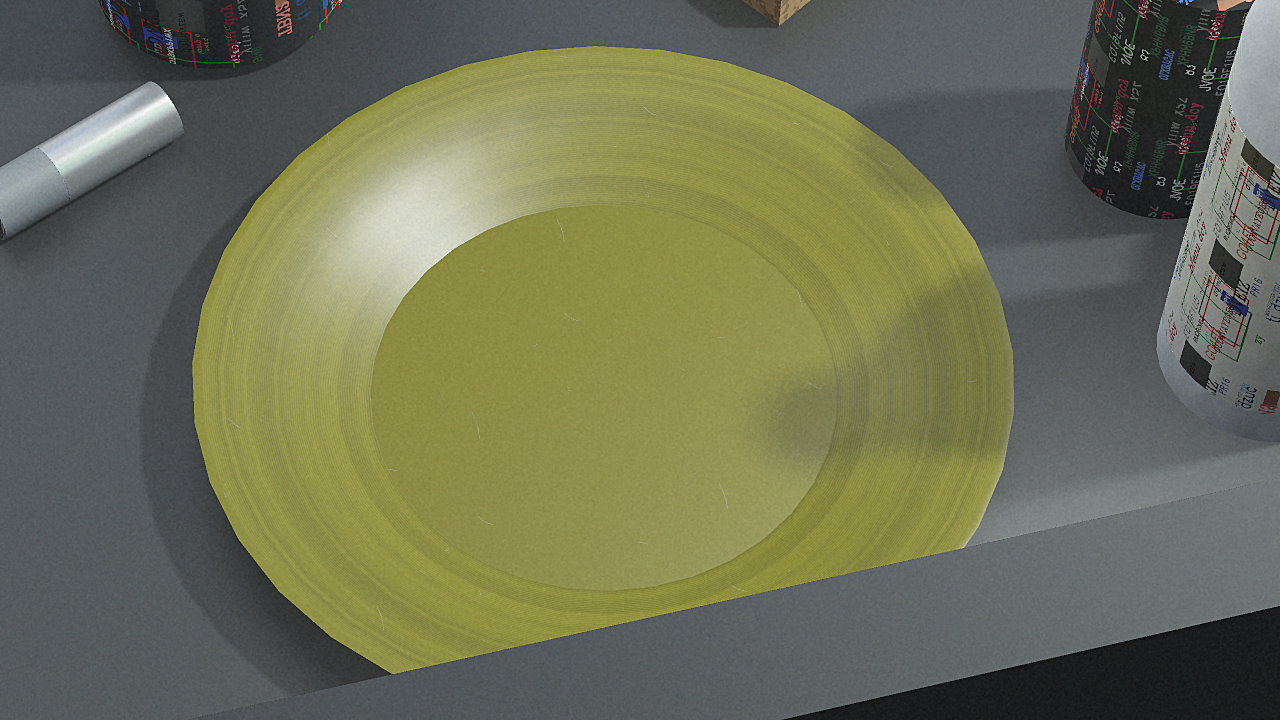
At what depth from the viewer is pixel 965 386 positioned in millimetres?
924

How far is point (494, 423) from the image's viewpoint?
0.93 m

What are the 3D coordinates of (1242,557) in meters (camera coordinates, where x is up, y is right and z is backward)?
(-0.028, 0.086, -0.423)

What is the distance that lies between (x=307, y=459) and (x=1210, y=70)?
0.992ft

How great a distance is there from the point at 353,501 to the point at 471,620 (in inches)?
2.24

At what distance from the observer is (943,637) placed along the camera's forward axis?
0.41m

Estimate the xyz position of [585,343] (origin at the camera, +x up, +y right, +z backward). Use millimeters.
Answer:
(5, -17, -946)

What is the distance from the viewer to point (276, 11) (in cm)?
99.2

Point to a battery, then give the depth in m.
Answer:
(85, 156), 0.967 m

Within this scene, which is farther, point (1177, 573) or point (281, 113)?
point (281, 113)

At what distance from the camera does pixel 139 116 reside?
975mm

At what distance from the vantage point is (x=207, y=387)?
91.3 cm

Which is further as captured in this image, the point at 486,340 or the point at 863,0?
the point at 863,0

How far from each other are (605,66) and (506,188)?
5.5cm

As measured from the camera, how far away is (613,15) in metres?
1.03

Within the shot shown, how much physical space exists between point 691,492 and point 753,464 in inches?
0.87

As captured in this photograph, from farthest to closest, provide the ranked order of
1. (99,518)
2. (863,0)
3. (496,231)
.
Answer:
(863,0), (496,231), (99,518)

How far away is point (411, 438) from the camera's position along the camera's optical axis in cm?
92.4
